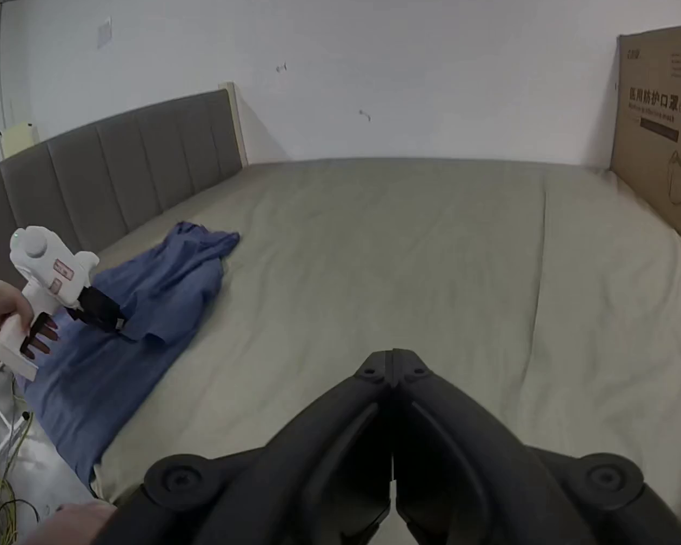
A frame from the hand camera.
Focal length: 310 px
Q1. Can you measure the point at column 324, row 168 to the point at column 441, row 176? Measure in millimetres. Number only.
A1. 424

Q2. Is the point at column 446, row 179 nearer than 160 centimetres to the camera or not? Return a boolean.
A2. true

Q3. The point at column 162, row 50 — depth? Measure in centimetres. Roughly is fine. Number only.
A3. 114

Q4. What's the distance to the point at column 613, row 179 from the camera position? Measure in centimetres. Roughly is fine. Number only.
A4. 67

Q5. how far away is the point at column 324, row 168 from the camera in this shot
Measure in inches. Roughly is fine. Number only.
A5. 41

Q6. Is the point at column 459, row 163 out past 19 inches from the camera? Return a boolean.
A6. true

